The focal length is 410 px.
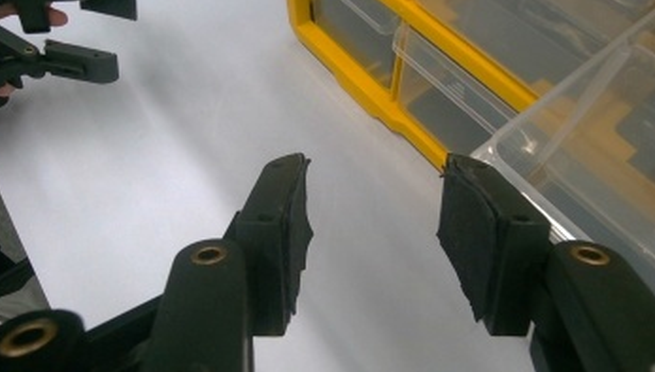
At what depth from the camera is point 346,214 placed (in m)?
0.314

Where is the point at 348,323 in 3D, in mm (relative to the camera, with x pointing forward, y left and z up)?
(276, -14, -92)

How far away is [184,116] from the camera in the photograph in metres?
0.361

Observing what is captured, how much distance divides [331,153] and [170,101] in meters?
0.154

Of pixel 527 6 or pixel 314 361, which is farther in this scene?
pixel 314 361

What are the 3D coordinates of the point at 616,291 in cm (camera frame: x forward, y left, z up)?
(6.0, -4.3, -1.6)

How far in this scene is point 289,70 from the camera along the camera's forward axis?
383 millimetres

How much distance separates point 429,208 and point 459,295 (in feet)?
0.221

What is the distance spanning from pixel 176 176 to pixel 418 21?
21.7 centimetres

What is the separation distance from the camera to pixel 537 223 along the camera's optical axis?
0.071 meters

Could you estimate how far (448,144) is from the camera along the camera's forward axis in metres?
0.300

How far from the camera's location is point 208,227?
311mm

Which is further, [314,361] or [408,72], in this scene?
[408,72]

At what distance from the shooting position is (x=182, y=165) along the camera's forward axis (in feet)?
1.108

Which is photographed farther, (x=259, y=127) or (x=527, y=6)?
(x=259, y=127)

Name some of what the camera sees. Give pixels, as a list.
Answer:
- pulled-out drawer [642, 169]

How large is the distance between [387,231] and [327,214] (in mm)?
47

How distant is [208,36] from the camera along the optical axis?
0.406 metres
